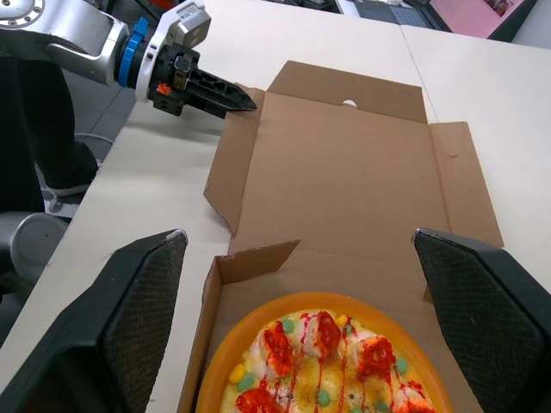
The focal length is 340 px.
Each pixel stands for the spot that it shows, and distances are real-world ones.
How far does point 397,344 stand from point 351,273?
7.0cm

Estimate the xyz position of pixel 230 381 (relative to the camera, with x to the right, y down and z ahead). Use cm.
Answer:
(-2.8, 10.6, 20.4)

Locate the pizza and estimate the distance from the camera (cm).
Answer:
(323,362), 21.2 cm

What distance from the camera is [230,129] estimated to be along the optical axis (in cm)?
33.7

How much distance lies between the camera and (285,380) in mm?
203

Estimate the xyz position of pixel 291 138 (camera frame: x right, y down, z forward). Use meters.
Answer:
(0.016, -0.076, 0.375)

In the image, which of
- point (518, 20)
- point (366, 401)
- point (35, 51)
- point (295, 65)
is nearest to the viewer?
point (366, 401)

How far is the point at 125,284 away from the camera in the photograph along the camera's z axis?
2.55 inches

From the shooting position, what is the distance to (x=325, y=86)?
44.4 cm

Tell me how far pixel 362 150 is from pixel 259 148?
119mm

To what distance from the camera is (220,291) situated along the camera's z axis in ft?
0.85

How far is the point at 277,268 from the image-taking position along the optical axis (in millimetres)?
276

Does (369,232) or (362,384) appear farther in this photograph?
(369,232)

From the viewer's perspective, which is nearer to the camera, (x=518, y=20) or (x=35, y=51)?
(x=35, y=51)

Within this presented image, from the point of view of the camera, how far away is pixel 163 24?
0.31 m

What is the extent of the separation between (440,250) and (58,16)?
32.7cm

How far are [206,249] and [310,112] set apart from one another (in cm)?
22.2

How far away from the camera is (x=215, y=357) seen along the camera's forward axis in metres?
0.21
